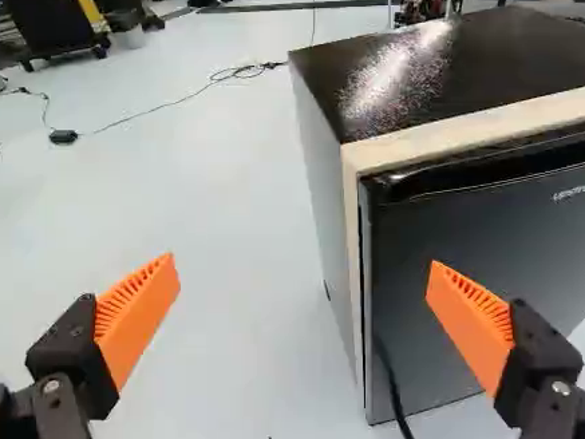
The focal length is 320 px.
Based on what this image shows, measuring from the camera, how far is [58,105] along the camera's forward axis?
273.3cm

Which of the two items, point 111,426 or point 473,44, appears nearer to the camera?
point 473,44

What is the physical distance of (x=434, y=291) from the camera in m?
0.180

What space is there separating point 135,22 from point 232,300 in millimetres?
3870

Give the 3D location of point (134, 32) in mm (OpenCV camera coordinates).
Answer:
(-1818, -2151, 3602)

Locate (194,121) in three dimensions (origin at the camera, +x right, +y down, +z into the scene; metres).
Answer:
(-0.653, -0.662, 2.138)

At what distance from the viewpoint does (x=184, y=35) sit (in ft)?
12.494

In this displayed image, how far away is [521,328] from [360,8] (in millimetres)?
4427

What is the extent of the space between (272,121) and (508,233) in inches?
70.50

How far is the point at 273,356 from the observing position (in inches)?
37.93

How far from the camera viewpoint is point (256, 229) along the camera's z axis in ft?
4.404

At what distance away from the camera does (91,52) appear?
387.1 cm

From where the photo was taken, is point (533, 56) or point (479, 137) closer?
point (479, 137)

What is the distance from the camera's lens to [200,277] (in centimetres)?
120.8

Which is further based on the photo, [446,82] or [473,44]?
[473,44]

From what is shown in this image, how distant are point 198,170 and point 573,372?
1737 mm

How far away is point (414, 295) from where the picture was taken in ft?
1.360

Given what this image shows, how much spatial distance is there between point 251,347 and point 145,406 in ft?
1.030

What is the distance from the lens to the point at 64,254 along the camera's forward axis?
55.50 inches

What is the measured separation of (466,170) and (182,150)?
182.0cm

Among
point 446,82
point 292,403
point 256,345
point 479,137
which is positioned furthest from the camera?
point 256,345

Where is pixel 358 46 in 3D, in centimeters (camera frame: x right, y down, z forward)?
(11.3, -29.8, 52.6)

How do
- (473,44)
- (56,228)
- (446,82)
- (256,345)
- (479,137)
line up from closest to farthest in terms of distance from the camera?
1. (479,137)
2. (446,82)
3. (473,44)
4. (256,345)
5. (56,228)
